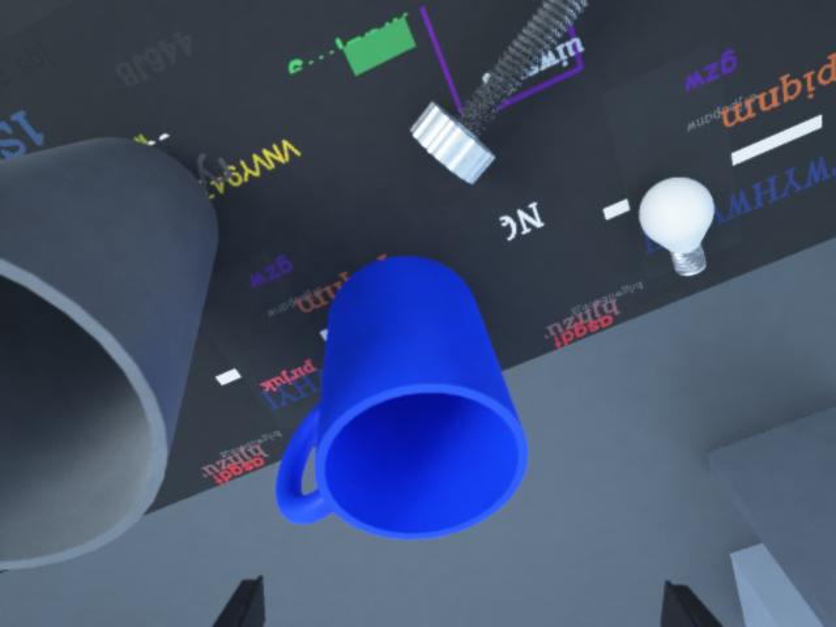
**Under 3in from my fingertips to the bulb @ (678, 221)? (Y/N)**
N

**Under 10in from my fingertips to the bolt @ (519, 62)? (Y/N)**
Y

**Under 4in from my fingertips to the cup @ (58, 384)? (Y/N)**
N

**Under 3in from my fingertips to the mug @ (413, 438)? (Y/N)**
N

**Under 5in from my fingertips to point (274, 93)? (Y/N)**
N

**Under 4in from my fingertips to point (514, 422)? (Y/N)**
Y

